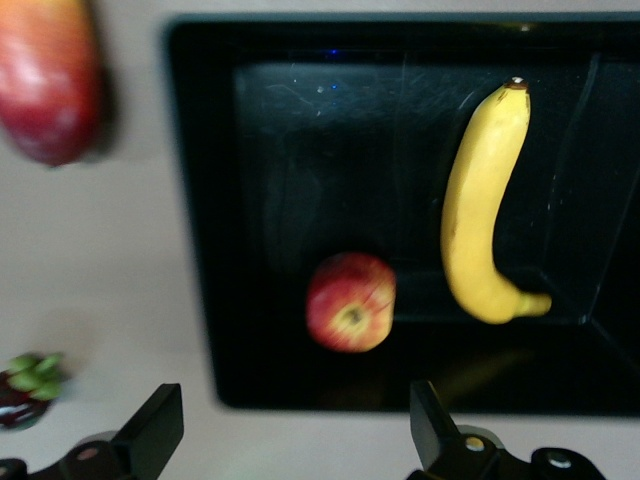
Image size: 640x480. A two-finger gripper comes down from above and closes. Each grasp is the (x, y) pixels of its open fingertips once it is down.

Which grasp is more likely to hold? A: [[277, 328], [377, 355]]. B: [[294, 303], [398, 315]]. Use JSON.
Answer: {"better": "B", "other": "misses"}

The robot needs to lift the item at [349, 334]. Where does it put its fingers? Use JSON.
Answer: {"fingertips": [[296, 299], [405, 293]]}

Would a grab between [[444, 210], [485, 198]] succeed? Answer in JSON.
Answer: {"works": false, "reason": "too_narrow"}

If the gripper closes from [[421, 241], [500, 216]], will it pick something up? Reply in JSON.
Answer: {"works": true}

